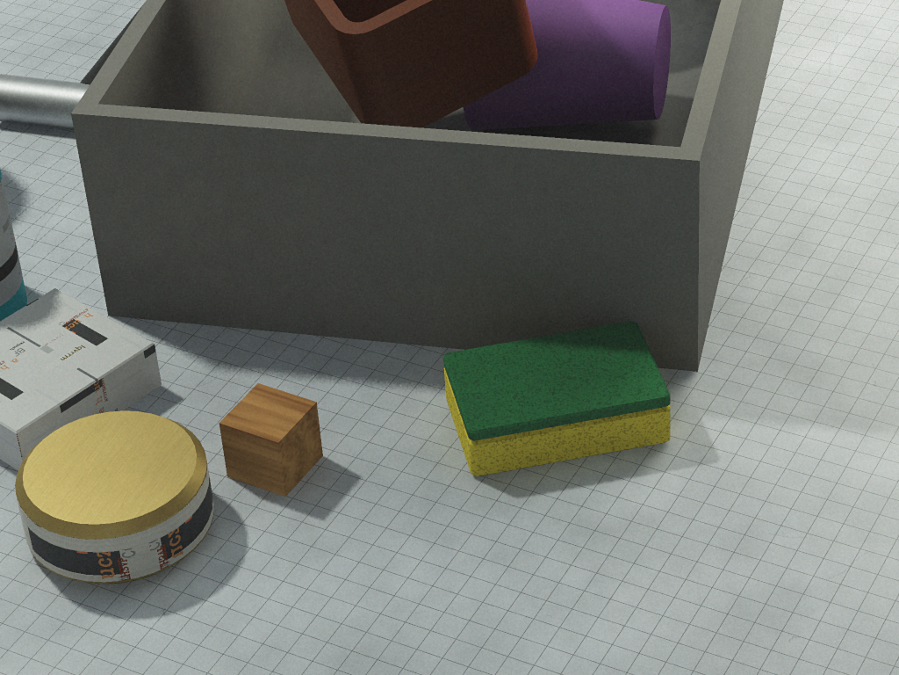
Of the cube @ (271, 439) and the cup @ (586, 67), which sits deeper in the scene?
cup
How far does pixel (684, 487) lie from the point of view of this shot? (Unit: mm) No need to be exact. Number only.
1041
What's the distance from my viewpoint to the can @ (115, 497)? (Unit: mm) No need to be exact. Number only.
1005
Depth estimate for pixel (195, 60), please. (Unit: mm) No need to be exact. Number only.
1235
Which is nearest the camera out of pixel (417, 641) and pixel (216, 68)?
pixel (417, 641)
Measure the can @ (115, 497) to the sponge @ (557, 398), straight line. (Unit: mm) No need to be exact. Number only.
204
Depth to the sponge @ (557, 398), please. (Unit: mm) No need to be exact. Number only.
1053
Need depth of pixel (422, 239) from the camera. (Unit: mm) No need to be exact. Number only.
1097
